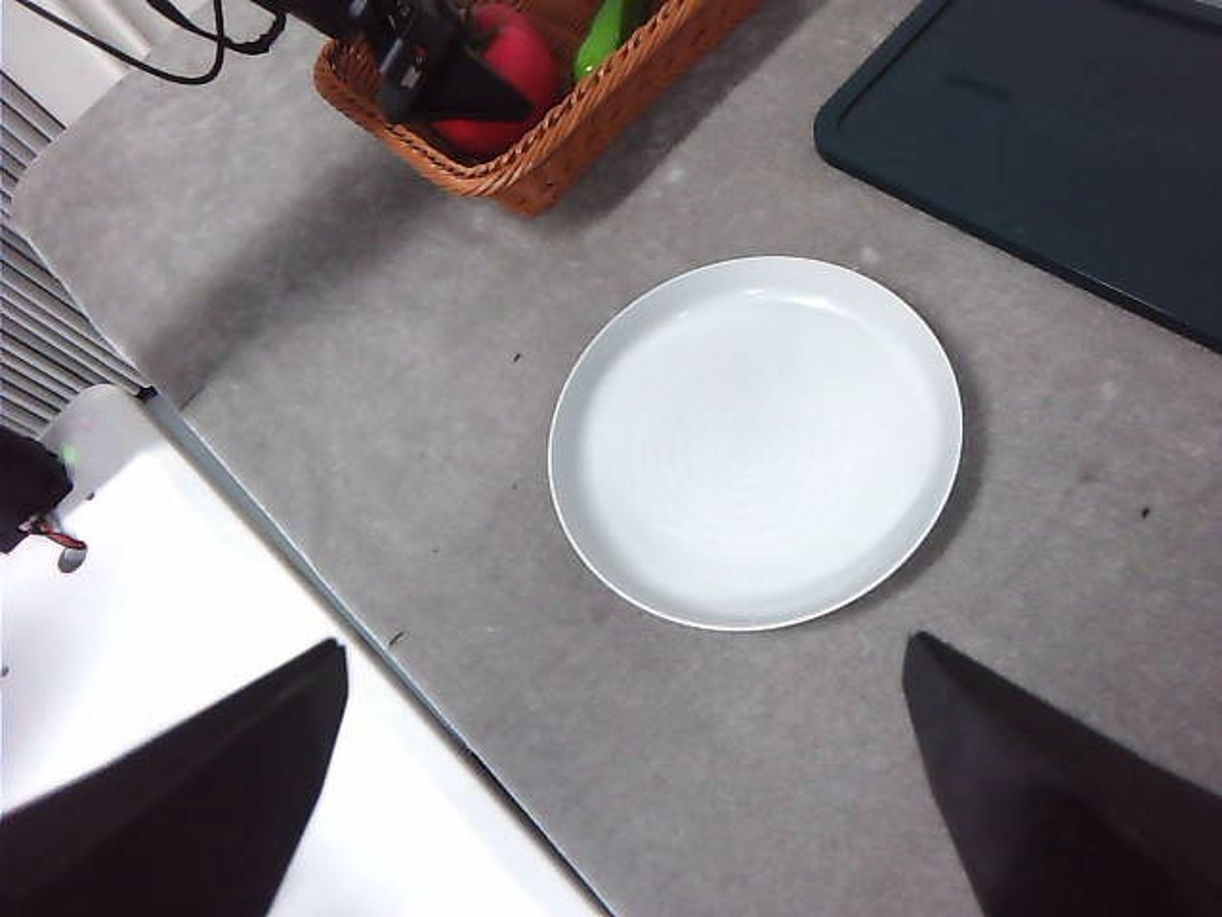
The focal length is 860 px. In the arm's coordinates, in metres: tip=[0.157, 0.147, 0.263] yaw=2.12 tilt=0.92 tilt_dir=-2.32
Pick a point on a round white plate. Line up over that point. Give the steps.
Round white plate: at (753, 449)
Spot straight below the gripper: (832, 836)
Error right in the image ≈ -0.017 m
Error up in the image ≈ 0.162 m
Image right, in the arm's axes = (cos(yaw), sin(yaw)) = (cos(2.12), sin(2.12)) = (-0.522, 0.853)
Image up, in the arm's axes = (-sin(yaw), cos(yaw)) = (-0.853, -0.522)
Move = error right * image right + error up * image up = -0.017 * (-0.522, 0.853) + 0.162 * (-0.853, -0.522) = (-0.129, -0.099) m
New position = tip + move = (0.157, 0.147) + (-0.129, -0.099) = (0.028, 0.048) m
Length of the move = sqrt((-0.129)^2 + (-0.099)^2) = 0.163 m
Lined up before the move (within 0.02 m)? 0.163 >= 0.02, so no
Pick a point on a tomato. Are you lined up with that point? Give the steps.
Tomato: at (516, 48)
Spot straight below the gripper: (832, 836)
Error right in the image ≈ -0.122 m
Error up in the image ≈ 0.397 m
Image right, in the arm's axes = (cos(yaw), sin(yaw)) = (cos(2.12), sin(2.12)) = (-0.522, 0.853)
Image up, in the arm's axes = (-sin(yaw), cos(yaw)) = (-0.853, -0.522)
Move = error right * image right + error up * image up = -0.122 * (-0.522, 0.853) + 0.397 * (-0.853, -0.522) = (-0.275, -0.311) m
New position = tip + move = (0.157, 0.147) + (-0.275, -0.311) = (-0.118, -0.164) m
Length of the move = sqrt((-0.275)^2 + (-0.311)^2) = 0.415 m
Lined up (within 0.02 m)? 0.415 >= 0.02, so no
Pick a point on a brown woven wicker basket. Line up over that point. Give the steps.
Brown woven wicker basket: at (531, 172)
Spot straight below the gripper: (832, 836)
Error right in the image ≈ -0.112 m
Error up in the image ≈ 0.311 m
Image right, in the arm's axes = (cos(yaw), sin(yaw)) = (cos(2.12), sin(2.12)) = (-0.522, 0.853)
Image up, in the arm's axes = (-sin(yaw), cos(yaw)) = (-0.853, -0.522)
Move = error right * image right + error up * image up = -0.112 * (-0.522, 0.853) + 0.311 * (-0.853, -0.522) = (-0.207, -0.258) m
New position = tip + move = (0.157, 0.147) + (-0.207, -0.258) = (-0.050, -0.111) m
Length of the move = sqrt((-0.207)^2 + (-0.258)^2) = 0.331 m
Lined up before the move (within 0.02 m)? 0.331 >= 0.02, so no
